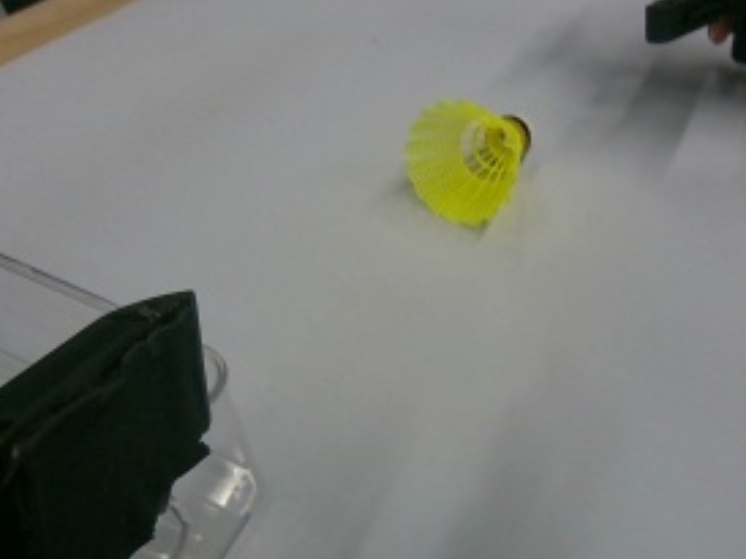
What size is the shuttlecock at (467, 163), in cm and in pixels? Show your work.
True size ≈ 6.1 cm
Edges: (407, 144), (516, 180)
Size in the image = √((516 - 407)² + (180 - 144)²) = 115 px
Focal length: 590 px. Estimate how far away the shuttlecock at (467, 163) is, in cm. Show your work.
Distance from the camera = focal length · true size / size in the image = 590 · 6.1 / 115 = 31.3 cm
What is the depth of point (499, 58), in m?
0.444
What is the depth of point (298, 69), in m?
0.415
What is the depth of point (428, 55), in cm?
43.9
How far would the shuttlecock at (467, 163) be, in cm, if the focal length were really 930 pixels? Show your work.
Distance from the camera = focal length · true size / size in the image = 930 · 6.1 / 115 = 49.3 cm
